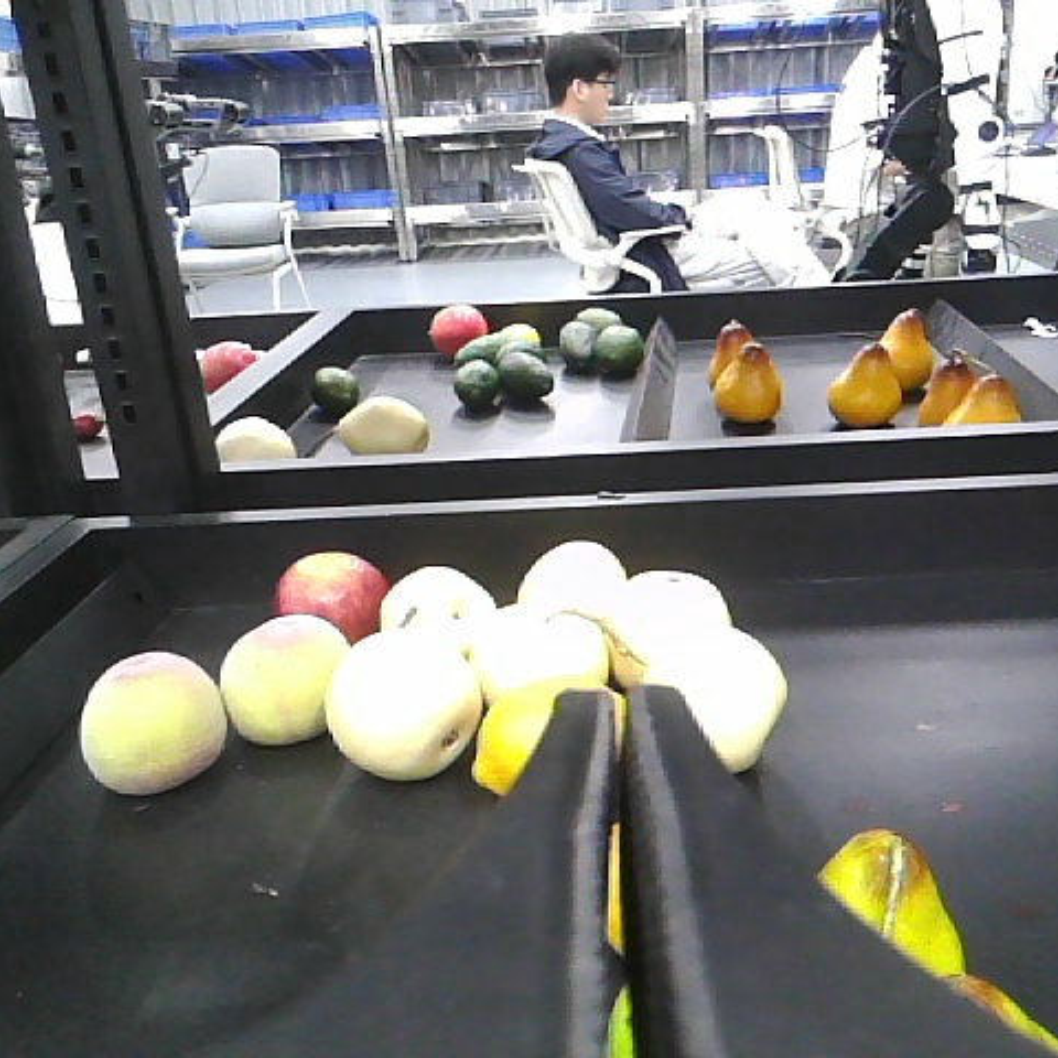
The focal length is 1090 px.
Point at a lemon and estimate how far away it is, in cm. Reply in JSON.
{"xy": [514, 726], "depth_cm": 56.6}
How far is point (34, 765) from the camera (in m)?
0.658
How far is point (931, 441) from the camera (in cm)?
90.6
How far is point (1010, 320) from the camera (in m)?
1.558
